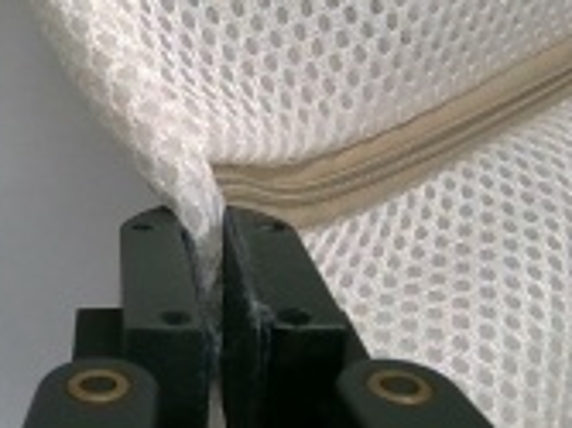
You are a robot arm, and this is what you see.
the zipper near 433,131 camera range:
17.2 cm.
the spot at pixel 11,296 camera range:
17.2 cm.
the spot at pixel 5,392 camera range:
16.0 cm.
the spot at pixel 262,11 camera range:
14.5 cm.
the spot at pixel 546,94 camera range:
18.8 cm.
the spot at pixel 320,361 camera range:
8.3 cm.
